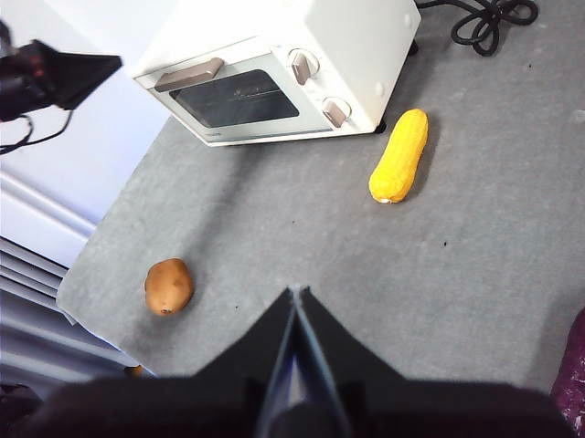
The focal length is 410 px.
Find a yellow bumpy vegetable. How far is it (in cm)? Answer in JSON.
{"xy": [393, 175], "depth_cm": 45.0}
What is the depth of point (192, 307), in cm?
58.5
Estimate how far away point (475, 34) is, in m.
0.49
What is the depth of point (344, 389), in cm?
7.1
